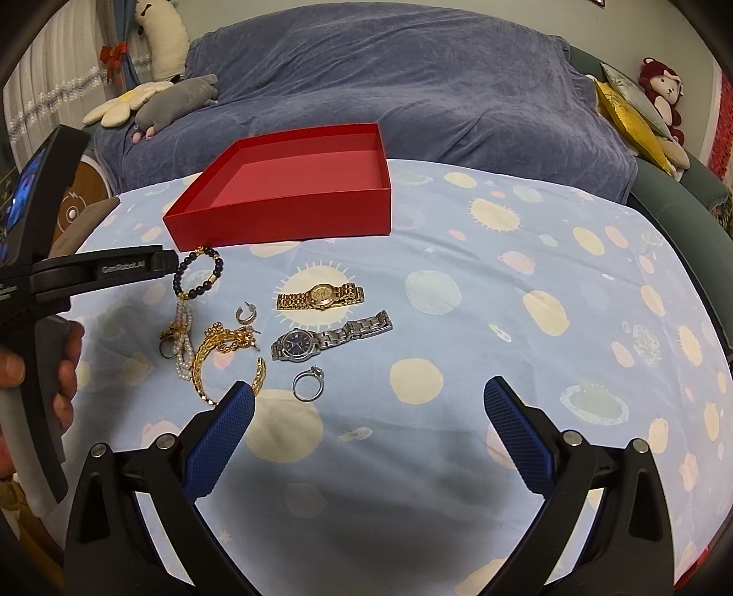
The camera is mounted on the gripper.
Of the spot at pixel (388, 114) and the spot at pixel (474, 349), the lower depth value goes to the spot at pixel (474, 349).
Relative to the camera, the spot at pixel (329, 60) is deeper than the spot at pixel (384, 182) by 55.9 cm.
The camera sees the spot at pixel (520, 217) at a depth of 29.8 cm.
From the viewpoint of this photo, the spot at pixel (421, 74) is 84.7 cm away.
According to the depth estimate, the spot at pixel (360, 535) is 11.0 cm from the camera.
